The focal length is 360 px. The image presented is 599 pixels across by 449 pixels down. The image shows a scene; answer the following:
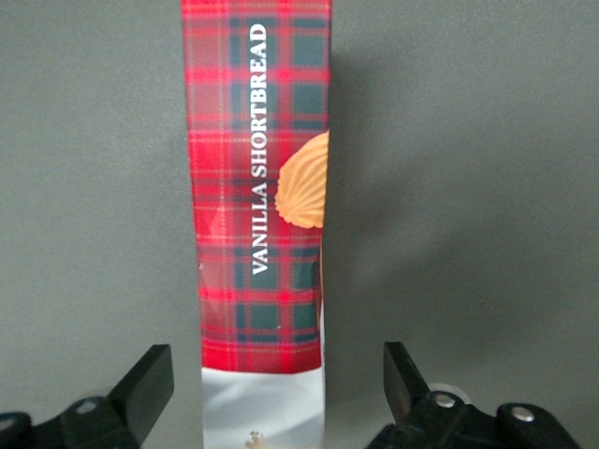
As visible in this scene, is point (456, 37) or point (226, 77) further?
point (456, 37)

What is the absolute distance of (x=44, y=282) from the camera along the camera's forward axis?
219mm

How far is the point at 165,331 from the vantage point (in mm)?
222

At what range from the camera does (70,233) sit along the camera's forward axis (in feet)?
0.700

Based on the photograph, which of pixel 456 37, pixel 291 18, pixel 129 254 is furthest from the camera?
pixel 129 254

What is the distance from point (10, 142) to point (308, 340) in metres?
0.210

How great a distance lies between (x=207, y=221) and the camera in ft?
0.338

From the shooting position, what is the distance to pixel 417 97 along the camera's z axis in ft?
0.635

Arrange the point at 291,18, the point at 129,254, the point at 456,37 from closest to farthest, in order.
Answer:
the point at 291,18 → the point at 456,37 → the point at 129,254

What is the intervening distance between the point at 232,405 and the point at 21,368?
0.197 m

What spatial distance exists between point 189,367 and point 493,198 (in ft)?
0.676

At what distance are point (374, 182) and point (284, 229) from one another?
0.112m

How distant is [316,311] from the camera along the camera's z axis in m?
0.110

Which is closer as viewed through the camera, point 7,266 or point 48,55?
point 48,55

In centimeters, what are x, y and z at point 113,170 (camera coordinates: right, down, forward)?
(-10.8, -3.4, 20.6)

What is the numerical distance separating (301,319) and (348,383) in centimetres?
13.8

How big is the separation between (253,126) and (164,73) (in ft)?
0.422

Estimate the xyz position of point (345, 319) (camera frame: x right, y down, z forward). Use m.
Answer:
(0.026, 0.054, 0.217)

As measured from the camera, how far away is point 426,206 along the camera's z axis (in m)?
0.203

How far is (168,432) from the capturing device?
0.768 feet

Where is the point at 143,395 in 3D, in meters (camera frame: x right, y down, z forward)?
(-0.053, 0.056, 0.121)

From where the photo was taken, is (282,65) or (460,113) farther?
(460,113)

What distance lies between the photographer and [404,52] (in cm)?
19.0
